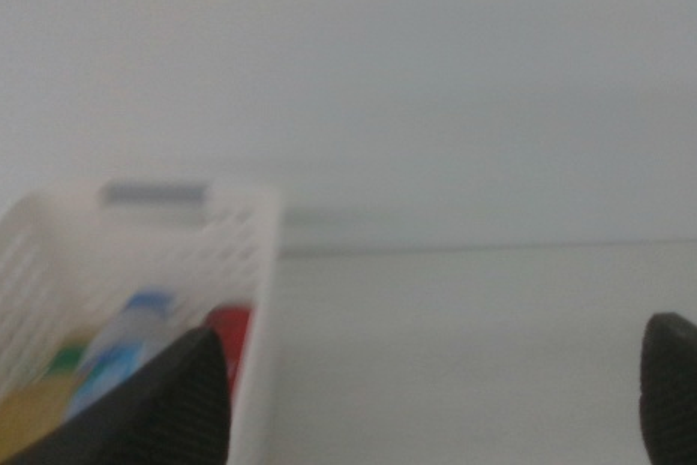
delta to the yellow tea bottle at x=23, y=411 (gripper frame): left 10 inches, down 9 inches and forward 11 inches
